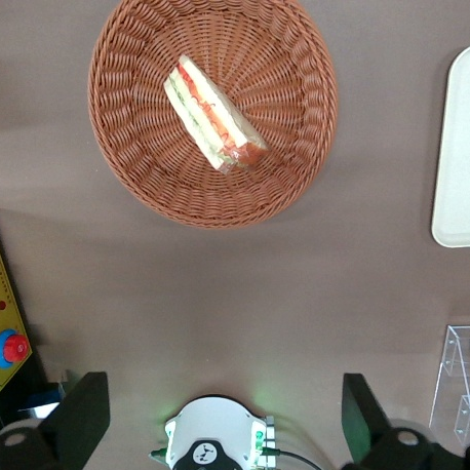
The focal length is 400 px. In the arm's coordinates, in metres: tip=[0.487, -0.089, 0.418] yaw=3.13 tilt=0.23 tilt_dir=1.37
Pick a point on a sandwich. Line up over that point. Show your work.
Sandwich: at (216, 116)
Where the gripper would land: (260, 175)
Offset right in the picture ≈ -0.043 m
Offset up in the picture ≈ 0.082 m
Picture right, in the arm's axes = (cos(yaw), sin(yaw)) = (cos(3.13), sin(3.13)) = (-1.000, 0.012)
Picture up, in the arm's axes = (-sin(yaw), cos(yaw)) = (-0.012, -1.000)
Move = offset right · picture right + offset up · picture up = -0.043 · (-1.000, 0.012) + 0.082 · (-0.012, -1.000) = (0.042, -0.083) m
Target = tip + move = (0.487, -0.089) + (0.042, -0.083) = (0.529, -0.172) m
Distance to move = √(0.042² + (-0.083)²) = 0.093 m
Lined up before the move (within 0.02 m)? 0.093 ≥ 0.02, so no
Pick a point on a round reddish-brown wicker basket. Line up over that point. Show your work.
Round reddish-brown wicker basket: at (139, 181)
Where the gripper would land: (260, 175)
Offset right in the picture ≈ -0.155 m
Offset up in the picture ≈ -0.001 m
Picture right, in the arm's axes = (cos(yaw), sin(yaw)) = (cos(3.13), sin(3.13)) = (-1.000, 0.012)
Picture up, in the arm's axes = (-sin(yaw), cos(yaw)) = (-0.012, -1.000)
Move = offset right · picture right + offset up · picture up = -0.155 · (-1.000, 0.012) + (-0.001) · (-0.012, -1.000) = (0.155, -0.001) m
Target = tip + move = (0.487, -0.089) + (0.155, -0.001) = (0.642, -0.090) m
Distance to move = √(0.155² + (-0.001)²) = 0.155 m
Lined up before the move (within 0.02 m)? 0.155 ≥ 0.02, so no
